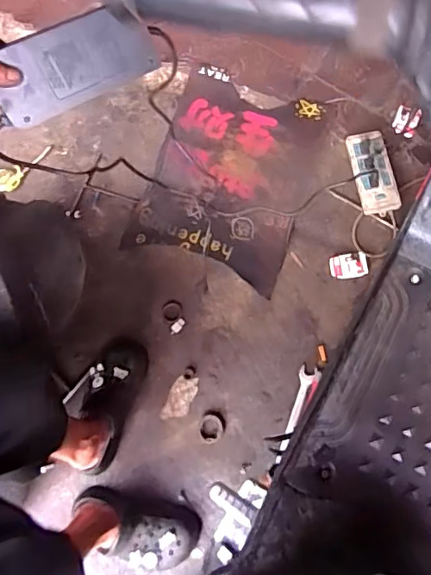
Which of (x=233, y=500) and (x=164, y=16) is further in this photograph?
(x=233, y=500)

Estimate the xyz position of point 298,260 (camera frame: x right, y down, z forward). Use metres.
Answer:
(0.198, -0.068, 1.187)

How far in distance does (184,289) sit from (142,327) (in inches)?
4.62

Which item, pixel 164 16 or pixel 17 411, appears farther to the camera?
pixel 17 411

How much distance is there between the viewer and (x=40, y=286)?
104.3cm

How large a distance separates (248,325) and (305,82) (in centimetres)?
60.8

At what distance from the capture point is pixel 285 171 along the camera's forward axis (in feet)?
3.90

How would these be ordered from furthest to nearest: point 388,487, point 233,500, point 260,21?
point 233,500
point 388,487
point 260,21

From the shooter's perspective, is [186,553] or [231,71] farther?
[231,71]

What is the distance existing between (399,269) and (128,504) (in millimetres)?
685

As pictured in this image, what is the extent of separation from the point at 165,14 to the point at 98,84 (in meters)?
0.39

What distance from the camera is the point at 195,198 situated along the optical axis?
123.1cm

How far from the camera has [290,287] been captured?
119.1cm

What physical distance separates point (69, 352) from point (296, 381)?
49.1cm

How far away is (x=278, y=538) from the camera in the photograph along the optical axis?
2.425 feet

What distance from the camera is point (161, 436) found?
3.837ft

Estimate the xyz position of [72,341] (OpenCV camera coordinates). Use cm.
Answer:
(-28.4, 9.6, 121.1)

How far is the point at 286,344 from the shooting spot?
3.858ft

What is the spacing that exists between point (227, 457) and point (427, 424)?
487 millimetres

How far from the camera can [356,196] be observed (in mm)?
1134

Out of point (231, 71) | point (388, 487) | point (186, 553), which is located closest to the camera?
point (388, 487)

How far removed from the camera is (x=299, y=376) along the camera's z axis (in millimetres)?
1153

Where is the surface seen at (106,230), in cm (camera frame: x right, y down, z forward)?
(-23.9, -14.5, 125.8)
